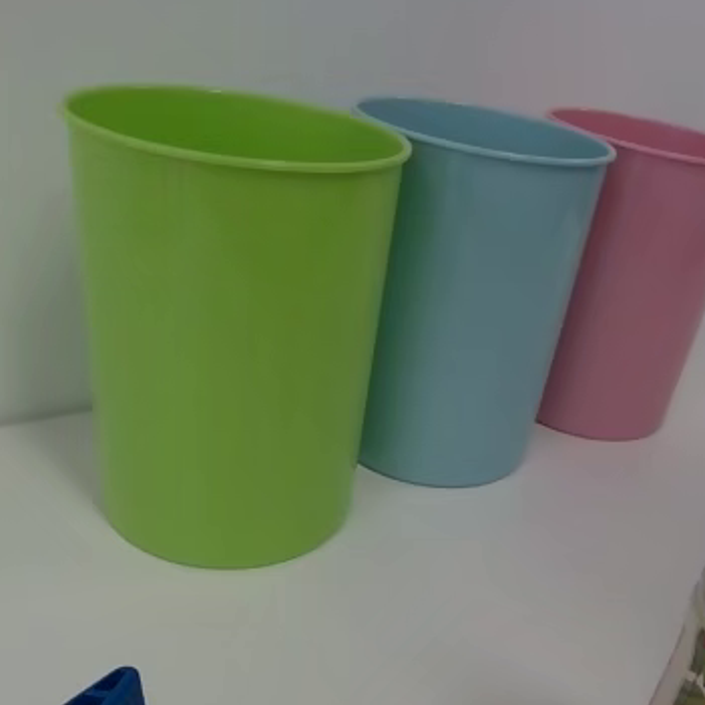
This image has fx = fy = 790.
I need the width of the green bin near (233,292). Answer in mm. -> 141 millimetres
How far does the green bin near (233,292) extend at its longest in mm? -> 266 millimetres
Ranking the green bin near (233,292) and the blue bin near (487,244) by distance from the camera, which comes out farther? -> the blue bin
